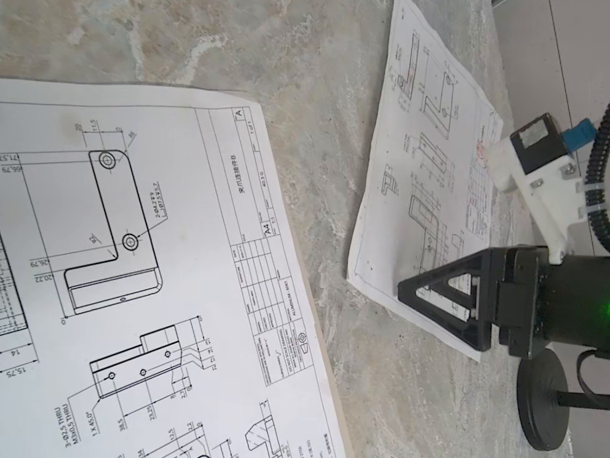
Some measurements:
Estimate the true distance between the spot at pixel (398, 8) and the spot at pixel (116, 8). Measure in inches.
11.7 in
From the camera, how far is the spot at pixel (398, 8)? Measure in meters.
0.446 m
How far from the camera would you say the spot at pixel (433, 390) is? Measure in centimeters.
36.2 cm
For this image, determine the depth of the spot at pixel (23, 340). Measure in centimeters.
16.6 cm
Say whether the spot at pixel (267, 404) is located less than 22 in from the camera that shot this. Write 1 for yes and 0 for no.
1
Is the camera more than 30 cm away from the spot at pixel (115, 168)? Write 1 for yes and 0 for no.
0
